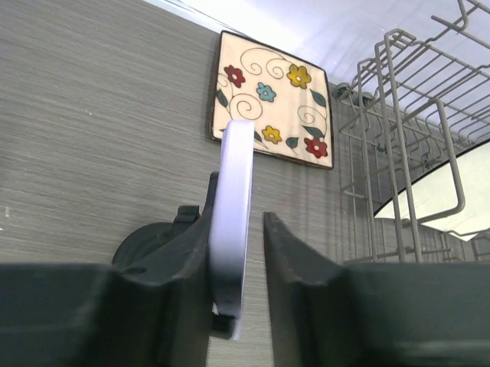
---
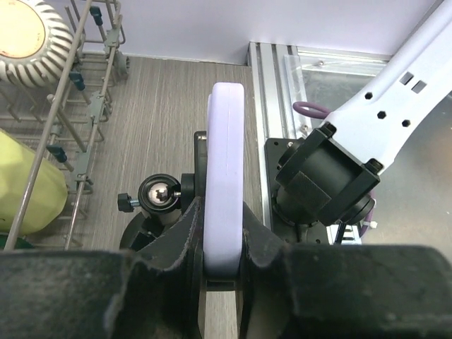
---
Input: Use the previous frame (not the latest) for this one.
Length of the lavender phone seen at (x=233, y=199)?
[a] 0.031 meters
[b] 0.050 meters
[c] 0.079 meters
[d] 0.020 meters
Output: [c]
